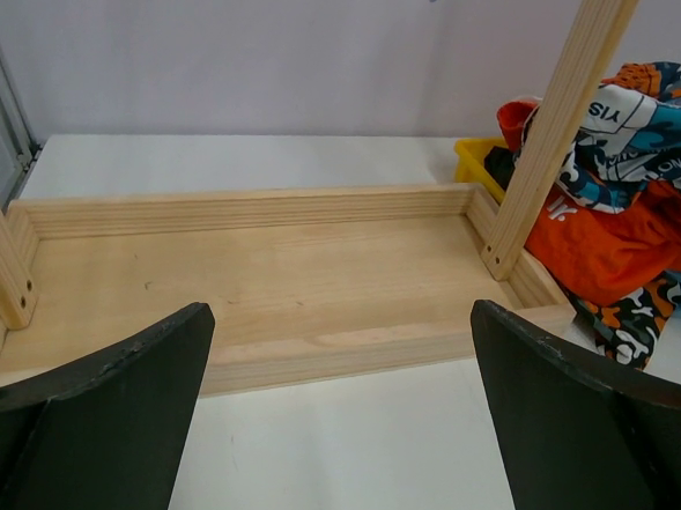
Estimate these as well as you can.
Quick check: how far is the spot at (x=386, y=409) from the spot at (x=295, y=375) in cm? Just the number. 9.0
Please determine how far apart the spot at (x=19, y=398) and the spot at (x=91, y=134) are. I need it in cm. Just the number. 74.0
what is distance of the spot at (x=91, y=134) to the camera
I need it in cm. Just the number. 70.0
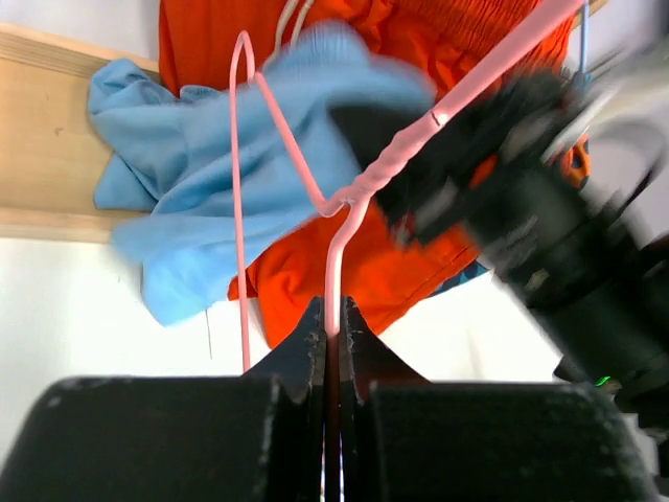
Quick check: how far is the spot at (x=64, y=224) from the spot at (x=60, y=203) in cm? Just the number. 5.7
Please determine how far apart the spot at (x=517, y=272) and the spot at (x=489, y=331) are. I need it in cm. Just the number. 62.7
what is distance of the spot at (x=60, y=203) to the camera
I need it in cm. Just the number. 47.6
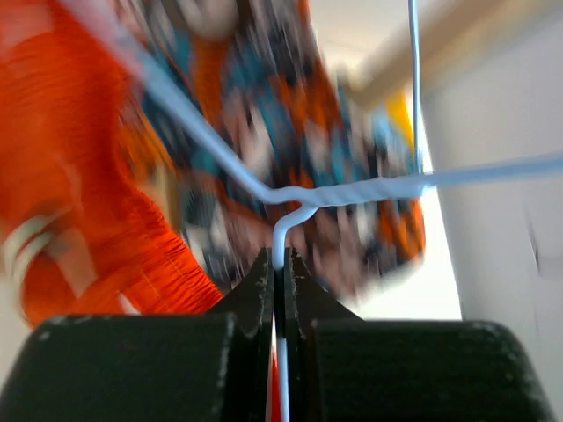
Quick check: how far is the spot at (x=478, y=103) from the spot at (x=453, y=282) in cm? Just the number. 47.6
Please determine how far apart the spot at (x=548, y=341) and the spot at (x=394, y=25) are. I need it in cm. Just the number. 75.1
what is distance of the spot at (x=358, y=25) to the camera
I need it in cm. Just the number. 68.7
